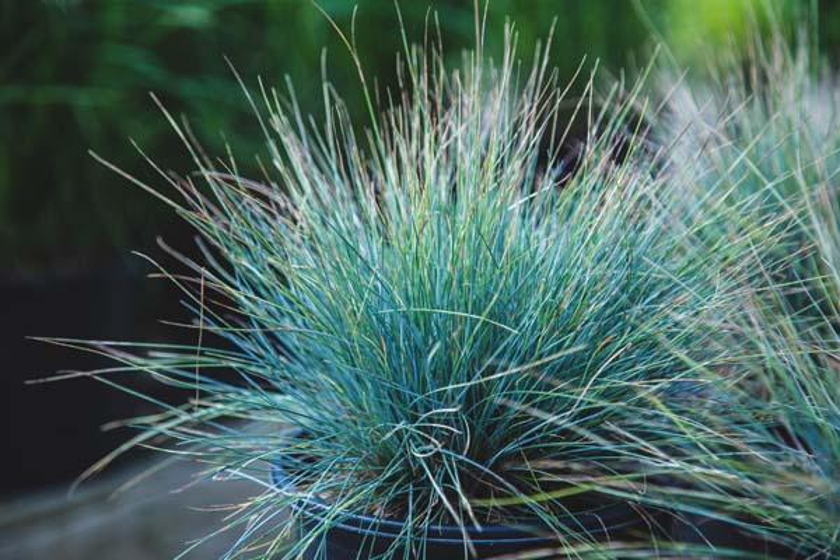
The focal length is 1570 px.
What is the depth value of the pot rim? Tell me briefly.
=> Its depth is about 0.700 m.
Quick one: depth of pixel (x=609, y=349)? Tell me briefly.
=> Around 0.730 m.
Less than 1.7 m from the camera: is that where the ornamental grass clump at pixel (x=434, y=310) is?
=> yes
